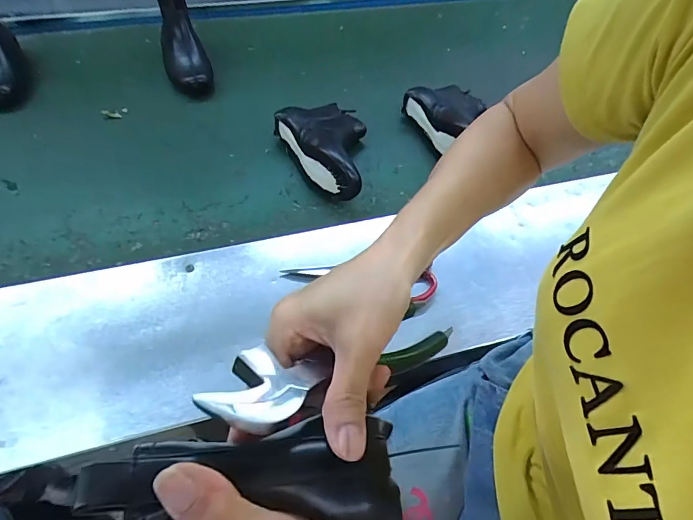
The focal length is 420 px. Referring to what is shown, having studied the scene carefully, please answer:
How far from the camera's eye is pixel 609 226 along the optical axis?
19.8 centimetres

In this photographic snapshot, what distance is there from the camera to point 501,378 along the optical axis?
1.405ft

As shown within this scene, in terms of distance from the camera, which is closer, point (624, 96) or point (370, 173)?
point (624, 96)

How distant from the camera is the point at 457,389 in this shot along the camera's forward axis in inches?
18.88

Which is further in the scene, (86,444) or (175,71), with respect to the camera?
(175,71)

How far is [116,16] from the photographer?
97.3 cm

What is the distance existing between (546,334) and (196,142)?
2.351 feet

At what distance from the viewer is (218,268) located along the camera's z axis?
57.3 centimetres

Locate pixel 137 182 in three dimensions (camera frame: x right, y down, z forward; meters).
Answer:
(-0.338, -0.127, 0.691)

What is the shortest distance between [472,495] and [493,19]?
3.666ft

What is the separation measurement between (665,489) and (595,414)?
0.037 m

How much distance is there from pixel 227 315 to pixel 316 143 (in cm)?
30.0

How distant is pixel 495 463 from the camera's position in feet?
1.223

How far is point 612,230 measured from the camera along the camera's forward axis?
0.195m

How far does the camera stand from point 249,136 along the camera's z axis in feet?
2.541

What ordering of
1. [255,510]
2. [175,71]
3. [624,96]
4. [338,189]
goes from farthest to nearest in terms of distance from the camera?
1. [175,71]
2. [338,189]
3. [624,96]
4. [255,510]

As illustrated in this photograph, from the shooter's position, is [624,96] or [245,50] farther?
[245,50]

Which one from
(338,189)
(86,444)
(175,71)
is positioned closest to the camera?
(86,444)

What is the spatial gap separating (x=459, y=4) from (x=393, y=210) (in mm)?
756

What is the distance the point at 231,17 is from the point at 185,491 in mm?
1069

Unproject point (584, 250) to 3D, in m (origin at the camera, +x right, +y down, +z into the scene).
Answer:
(0.121, -0.005, 0.206)

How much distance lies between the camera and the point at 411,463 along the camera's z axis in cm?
43.5

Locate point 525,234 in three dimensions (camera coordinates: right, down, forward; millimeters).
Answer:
(269, -40, 610)
